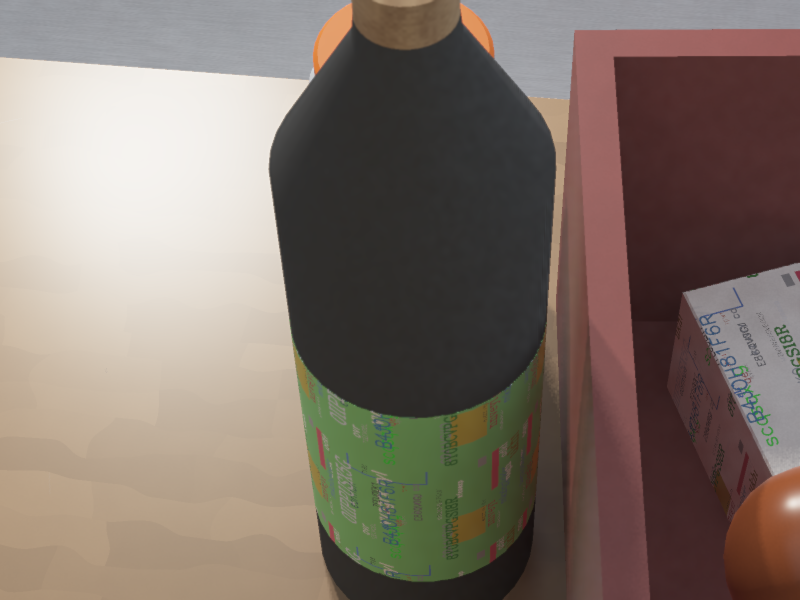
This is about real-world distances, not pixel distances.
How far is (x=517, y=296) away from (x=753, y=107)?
17.4cm

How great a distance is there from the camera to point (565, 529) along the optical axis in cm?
70.7

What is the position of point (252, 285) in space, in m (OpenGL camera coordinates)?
(-0.067, 0.007, -0.797)

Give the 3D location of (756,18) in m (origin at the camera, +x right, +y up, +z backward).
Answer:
(0.435, 0.344, -2.128)

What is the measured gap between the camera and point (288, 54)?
2116mm

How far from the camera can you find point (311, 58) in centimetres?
211.1

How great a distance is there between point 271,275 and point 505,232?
304 millimetres

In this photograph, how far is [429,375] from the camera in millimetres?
549

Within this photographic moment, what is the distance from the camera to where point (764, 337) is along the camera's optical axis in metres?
0.683

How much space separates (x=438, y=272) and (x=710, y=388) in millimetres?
222

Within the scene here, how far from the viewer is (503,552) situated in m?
0.667

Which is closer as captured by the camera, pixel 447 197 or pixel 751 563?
pixel 447 197

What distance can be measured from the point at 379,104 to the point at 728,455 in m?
0.274

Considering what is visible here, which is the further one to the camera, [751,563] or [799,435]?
[799,435]

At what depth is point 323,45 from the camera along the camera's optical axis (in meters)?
0.695

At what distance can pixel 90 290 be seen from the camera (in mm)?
798

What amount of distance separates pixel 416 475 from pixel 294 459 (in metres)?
0.152

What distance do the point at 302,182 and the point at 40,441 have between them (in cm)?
28.7

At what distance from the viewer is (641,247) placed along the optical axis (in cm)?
73.2

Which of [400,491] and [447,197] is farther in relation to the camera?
[400,491]

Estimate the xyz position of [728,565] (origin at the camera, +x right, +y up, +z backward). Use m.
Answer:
(0.112, -0.090, -0.592)

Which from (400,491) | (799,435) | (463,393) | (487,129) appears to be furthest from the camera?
(799,435)

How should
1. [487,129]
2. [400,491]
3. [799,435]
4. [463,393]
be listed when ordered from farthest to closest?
[799,435] > [400,491] > [463,393] > [487,129]
